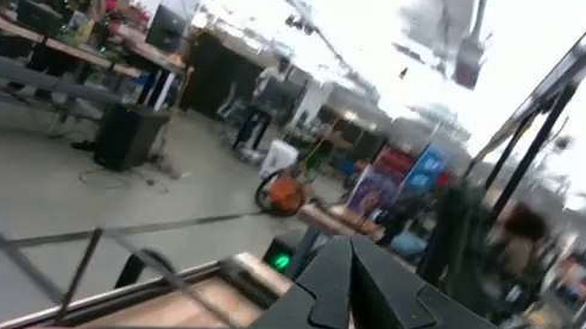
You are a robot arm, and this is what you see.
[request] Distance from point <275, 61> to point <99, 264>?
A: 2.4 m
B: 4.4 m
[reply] B
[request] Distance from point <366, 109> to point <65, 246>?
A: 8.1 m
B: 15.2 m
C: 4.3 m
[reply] C
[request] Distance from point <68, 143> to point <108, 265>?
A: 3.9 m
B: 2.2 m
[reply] B
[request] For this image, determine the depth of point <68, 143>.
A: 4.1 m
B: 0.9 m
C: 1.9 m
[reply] A
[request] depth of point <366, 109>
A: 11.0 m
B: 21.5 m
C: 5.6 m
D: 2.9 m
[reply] C
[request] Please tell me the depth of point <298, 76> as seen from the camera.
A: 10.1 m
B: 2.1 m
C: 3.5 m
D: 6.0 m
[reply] D
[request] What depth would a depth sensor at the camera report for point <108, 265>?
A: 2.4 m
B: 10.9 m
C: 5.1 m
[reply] A
